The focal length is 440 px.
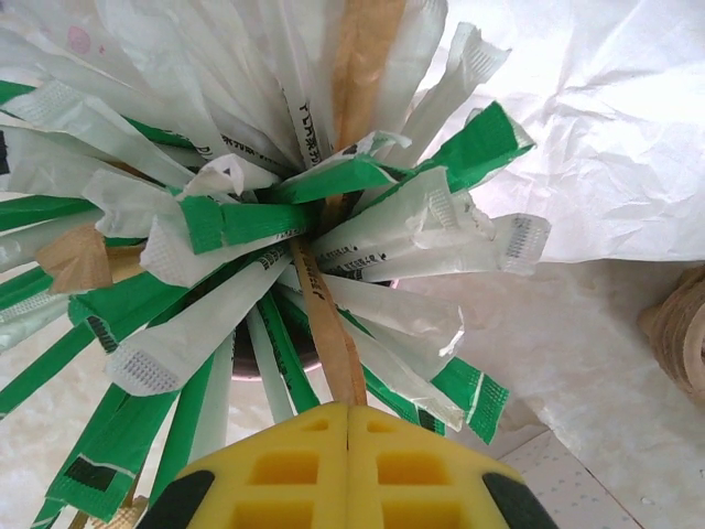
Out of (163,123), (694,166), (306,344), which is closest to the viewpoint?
(163,123)

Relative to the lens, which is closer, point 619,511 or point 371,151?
point 371,151

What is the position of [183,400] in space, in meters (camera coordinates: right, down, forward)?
(-0.049, 0.040, 0.130)

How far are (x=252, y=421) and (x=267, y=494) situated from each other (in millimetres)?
287

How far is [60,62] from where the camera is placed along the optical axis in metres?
0.087

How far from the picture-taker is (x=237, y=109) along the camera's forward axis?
5.03 inches

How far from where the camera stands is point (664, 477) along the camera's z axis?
34.0 centimetres

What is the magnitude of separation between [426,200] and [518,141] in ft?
0.082

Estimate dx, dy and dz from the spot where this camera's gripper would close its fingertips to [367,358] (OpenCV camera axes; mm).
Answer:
(5, -9, 29)

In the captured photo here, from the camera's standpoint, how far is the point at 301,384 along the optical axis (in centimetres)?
14.1

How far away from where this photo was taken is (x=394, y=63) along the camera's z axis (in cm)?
9.6

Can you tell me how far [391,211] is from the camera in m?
0.115

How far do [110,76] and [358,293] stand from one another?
0.084m

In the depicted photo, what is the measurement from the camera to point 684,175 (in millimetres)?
263

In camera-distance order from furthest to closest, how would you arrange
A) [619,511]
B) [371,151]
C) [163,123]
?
[619,511] → [163,123] → [371,151]

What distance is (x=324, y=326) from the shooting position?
0.126 metres

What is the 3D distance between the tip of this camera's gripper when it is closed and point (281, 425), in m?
0.019

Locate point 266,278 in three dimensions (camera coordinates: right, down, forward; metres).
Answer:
(-0.026, 0.003, 0.143)

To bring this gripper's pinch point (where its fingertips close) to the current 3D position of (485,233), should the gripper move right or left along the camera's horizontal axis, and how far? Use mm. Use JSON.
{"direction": "right", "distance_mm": 31}

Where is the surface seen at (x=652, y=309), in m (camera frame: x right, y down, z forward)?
(0.226, 0.030, 0.315)

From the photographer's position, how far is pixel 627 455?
1.105ft

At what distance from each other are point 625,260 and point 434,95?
0.288 metres

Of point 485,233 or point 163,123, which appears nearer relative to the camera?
point 485,233

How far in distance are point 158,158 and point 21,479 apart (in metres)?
0.340

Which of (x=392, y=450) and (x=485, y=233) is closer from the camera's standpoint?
(x=392, y=450)

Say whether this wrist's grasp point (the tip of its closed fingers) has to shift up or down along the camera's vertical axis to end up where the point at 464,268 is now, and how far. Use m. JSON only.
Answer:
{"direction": "up", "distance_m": 0.034}

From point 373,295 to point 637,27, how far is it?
254 mm
